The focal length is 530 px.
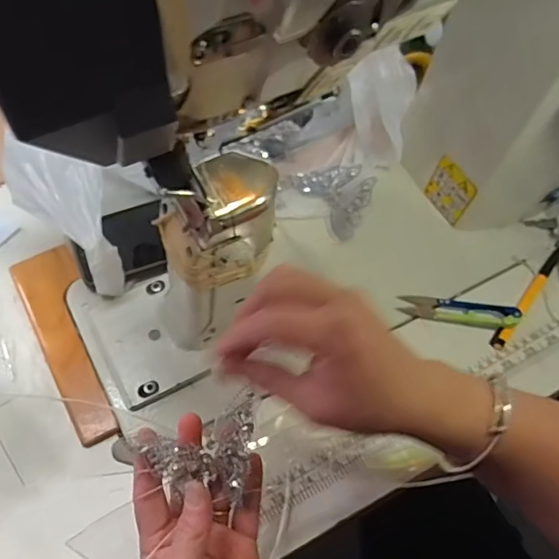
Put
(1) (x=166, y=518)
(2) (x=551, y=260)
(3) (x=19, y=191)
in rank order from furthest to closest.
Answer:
(2) (x=551, y=260) > (3) (x=19, y=191) > (1) (x=166, y=518)

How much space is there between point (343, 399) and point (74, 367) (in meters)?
0.271

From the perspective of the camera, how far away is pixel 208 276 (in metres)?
0.362

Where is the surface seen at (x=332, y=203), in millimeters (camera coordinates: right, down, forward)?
(52, -77, 547)

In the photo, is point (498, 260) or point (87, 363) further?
point (498, 260)

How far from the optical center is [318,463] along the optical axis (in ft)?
1.371

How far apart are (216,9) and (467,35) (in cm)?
34.0

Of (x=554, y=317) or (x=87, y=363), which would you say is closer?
(x=87, y=363)

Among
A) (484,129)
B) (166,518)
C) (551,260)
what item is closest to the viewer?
(166,518)

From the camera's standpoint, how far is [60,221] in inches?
16.52

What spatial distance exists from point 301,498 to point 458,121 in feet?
1.157

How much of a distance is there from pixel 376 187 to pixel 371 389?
1.127 ft

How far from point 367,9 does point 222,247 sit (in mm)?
167

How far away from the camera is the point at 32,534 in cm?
38.2

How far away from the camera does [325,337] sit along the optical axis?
0.876 feet

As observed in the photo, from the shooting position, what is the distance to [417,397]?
0.934ft

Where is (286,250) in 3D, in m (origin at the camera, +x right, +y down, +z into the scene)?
(0.006, -0.028, 0.514)

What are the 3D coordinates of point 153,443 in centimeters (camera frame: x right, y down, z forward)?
(-7.6, 9.9, 31.4)

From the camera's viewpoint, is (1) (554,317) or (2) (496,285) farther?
(2) (496,285)

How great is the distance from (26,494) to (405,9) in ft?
1.342

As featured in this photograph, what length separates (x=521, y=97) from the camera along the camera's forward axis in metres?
0.437

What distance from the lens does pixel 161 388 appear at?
43.7 cm

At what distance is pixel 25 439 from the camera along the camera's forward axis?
1.372 feet
